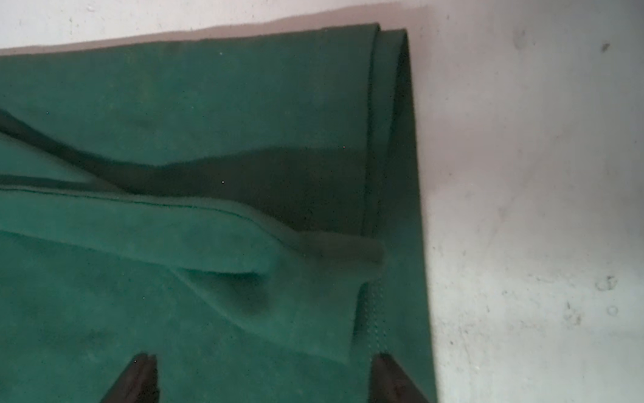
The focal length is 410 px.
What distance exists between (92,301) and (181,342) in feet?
0.168

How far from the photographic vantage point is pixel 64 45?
19.7 cm

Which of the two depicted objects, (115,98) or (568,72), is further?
(115,98)

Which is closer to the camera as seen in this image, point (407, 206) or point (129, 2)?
point (407, 206)

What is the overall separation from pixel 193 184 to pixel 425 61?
0.364ft

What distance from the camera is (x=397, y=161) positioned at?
167 mm

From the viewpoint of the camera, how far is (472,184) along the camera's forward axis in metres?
0.164

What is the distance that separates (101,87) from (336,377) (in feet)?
0.538

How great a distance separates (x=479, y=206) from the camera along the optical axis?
0.538 feet

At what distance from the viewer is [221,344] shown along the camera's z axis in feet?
0.602

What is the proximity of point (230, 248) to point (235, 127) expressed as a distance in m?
0.051

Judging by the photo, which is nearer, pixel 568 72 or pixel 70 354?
pixel 568 72

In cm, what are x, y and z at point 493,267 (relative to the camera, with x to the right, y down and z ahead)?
(6.0, 2.1, 16.4)

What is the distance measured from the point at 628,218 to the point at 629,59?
5.0cm

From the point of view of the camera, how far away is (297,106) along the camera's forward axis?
16.9 centimetres

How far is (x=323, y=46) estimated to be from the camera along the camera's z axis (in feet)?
0.523

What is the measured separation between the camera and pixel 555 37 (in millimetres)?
156

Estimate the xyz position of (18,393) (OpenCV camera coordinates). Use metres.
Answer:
(-0.156, 0.092, 0.202)

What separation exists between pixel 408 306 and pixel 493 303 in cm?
2.9

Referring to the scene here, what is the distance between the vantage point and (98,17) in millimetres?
192

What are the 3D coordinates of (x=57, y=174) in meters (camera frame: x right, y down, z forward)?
(-0.132, -0.012, 0.186)
